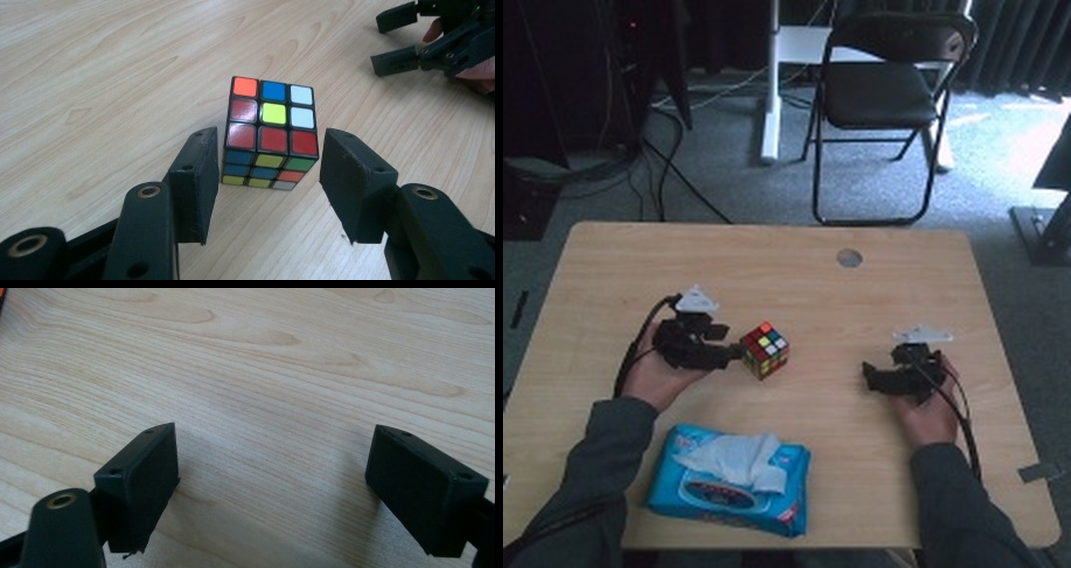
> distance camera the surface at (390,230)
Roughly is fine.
~0.07 metres
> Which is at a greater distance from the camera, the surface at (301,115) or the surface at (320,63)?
the surface at (320,63)
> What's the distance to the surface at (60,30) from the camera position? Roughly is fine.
~0.25 metres
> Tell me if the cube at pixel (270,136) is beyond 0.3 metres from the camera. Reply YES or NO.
NO
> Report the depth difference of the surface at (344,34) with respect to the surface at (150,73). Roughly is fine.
~0.07 metres
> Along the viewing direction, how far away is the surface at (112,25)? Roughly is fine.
~0.26 metres
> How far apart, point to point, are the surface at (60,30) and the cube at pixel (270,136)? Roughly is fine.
~0.24 metres
